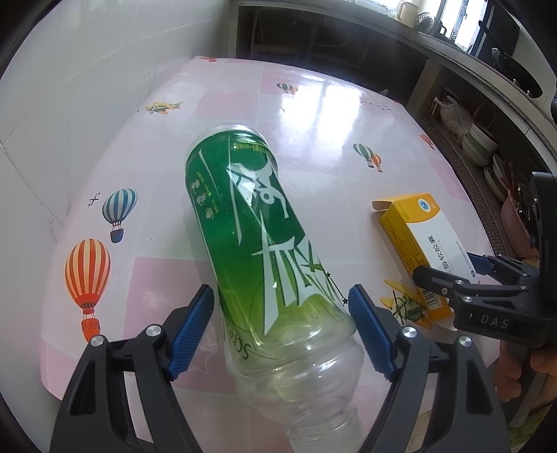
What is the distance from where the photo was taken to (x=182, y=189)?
0.609 feet

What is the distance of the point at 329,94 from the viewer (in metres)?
0.344

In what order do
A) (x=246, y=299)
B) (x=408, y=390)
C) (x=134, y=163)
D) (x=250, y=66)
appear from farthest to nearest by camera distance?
(x=250, y=66)
(x=134, y=163)
(x=246, y=299)
(x=408, y=390)

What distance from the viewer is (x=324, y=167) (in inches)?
8.83

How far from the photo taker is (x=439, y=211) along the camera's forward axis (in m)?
0.174

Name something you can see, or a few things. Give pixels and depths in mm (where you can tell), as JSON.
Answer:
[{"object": "pink balloon-print table", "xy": [313, 114], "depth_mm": 285}, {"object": "green label", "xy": [250, 226], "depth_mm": 106}, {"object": "white mug", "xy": [406, 12]}, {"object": "plastic bag", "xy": [453, 114]}]

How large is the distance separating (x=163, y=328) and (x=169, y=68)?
1.886 ft

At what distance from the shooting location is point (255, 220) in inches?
4.24

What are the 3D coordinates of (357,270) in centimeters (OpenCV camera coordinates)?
(6.5, 2.9, 16.7)

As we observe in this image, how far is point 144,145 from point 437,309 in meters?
0.359

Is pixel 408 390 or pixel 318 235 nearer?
pixel 408 390

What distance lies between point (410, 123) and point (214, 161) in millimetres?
444

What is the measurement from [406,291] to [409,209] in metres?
0.075

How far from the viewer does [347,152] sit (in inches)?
9.70

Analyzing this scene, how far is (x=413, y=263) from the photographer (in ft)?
0.529

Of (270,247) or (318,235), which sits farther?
(318,235)

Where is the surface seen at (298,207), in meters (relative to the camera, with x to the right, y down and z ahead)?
(0.018, -0.025, 0.191)

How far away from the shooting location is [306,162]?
22.4cm
